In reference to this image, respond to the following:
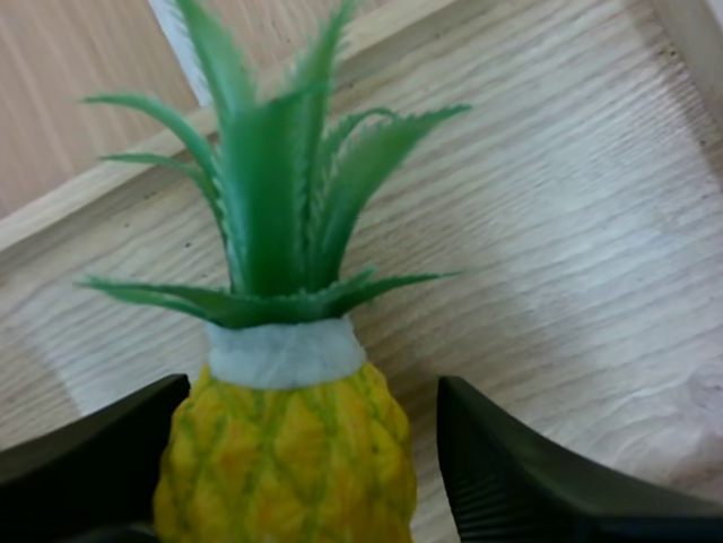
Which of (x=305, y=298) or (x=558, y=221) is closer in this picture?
(x=305, y=298)

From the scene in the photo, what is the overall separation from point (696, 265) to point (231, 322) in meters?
0.122

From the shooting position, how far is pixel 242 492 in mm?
73

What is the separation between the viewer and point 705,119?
0.118 meters

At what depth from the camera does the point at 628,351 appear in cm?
12.2

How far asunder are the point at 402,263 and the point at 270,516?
0.076m

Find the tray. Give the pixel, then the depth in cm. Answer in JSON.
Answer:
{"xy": [542, 216], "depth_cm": 12.4}

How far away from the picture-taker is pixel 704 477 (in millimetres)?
120

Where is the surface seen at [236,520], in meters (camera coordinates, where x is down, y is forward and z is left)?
(0.040, 0.072, 0.021)

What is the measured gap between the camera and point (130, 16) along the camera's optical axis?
14.4 cm

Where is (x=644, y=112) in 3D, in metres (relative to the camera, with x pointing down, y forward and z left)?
(-0.045, 0.120, -0.077)

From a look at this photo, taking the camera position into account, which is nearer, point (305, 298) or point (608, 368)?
point (305, 298)

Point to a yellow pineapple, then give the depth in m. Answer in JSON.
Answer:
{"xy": [285, 454], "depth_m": 0.074}

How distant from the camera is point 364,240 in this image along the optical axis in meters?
0.129

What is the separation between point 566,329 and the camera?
124 millimetres

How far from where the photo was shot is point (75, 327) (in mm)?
140

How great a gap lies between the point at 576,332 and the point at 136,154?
13.2cm

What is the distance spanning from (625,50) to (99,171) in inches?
5.87

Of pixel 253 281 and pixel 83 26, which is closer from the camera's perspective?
pixel 253 281
